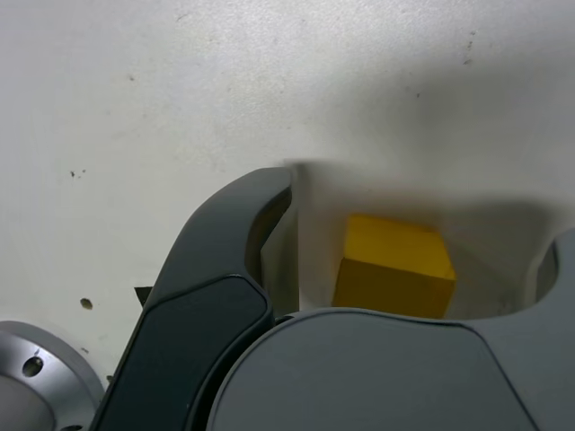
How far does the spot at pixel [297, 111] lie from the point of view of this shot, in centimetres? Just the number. 14.7
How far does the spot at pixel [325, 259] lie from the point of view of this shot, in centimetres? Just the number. 17.0
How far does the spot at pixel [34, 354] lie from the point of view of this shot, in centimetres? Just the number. 23.4
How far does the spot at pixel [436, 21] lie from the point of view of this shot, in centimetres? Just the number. 12.0
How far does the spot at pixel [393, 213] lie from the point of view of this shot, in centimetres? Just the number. 15.2
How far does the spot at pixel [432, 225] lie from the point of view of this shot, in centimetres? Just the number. 15.0
